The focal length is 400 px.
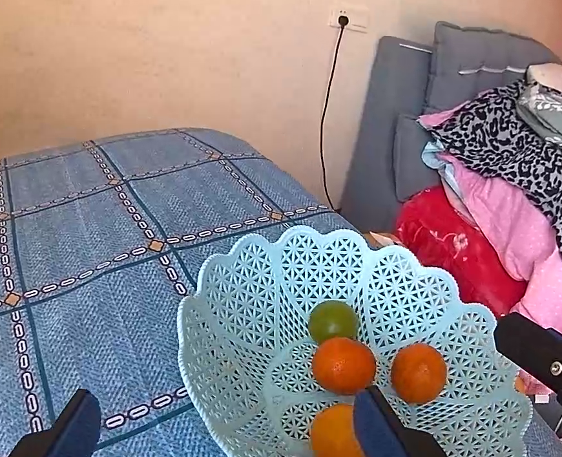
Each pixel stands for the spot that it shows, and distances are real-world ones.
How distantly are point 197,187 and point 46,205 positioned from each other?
158mm

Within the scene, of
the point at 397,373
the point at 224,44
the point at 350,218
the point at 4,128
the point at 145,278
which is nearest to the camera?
the point at 397,373

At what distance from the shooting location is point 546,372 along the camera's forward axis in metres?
0.125

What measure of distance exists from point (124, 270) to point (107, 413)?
0.121 m

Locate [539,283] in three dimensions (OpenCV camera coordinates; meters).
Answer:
(0.771, 0.128, 0.992)

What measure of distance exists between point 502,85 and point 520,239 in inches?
30.51

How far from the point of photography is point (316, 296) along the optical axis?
0.941ft

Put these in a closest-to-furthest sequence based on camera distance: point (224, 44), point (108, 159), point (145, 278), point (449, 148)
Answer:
point (145, 278), point (108, 159), point (224, 44), point (449, 148)

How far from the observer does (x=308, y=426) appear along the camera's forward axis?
20.6 cm

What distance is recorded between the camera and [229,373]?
0.700ft

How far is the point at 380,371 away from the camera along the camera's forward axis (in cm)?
25.5

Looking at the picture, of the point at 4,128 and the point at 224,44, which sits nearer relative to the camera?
the point at 4,128

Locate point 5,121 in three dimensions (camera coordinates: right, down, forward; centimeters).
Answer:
(-72.3, -32.0, 86.2)

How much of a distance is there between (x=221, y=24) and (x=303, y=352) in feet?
3.570

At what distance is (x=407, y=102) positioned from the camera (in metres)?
1.450

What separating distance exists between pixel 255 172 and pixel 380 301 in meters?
0.229

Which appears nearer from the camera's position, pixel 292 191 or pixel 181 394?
pixel 181 394

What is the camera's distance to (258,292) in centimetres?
26.3

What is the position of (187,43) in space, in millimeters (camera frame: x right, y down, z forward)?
(-252, -549, 1054)

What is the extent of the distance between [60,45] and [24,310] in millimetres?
907

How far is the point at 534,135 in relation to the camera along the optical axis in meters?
1.171

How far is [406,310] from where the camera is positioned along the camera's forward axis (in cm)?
28.5

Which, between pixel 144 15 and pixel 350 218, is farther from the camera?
pixel 350 218
